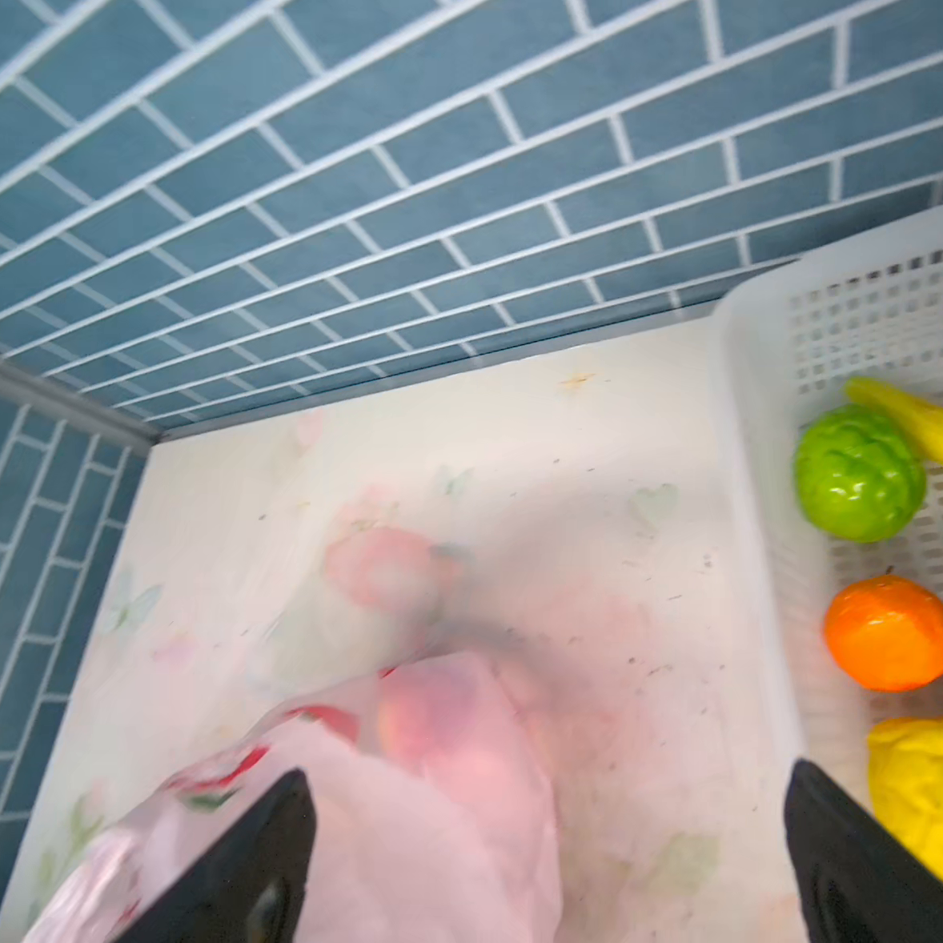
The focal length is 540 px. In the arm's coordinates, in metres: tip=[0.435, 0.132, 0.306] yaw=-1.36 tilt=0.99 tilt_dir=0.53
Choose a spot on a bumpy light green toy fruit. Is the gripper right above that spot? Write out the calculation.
Bumpy light green toy fruit: pixel (860, 480)
Going straight down, the gripper lands at: (738, 768)
Gap right in the image ≈ 0.094 m
Gap up in the image ≈ 0.133 m
Image right, in the arm's axes = (cos(yaw), sin(yaw)) = (cos(-1.36), sin(-1.36)) = (0.209, -0.978)
Image up, in the arm's axes = (-sin(yaw), cos(yaw)) = (0.978, 0.209)
Move = gap right × image right + gap up × image up = 0.094 × (0.209, -0.978) + 0.133 × (0.978, 0.209) = (0.150, -0.064) m
Goal = tip + move = (0.435, 0.132) + (0.150, -0.064) = (0.585, 0.068) m
Distance to move = √(0.150² + (-0.064)²) = 0.163 m
Lined up (within 0.02 m)? 0.163 ≥ 0.02, so no
